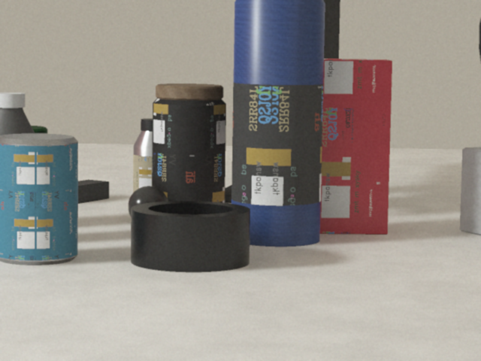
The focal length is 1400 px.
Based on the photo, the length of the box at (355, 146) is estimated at 0.6 feet.
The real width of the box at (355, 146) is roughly 0.2 feet.
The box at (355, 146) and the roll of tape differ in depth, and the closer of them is the roll of tape.
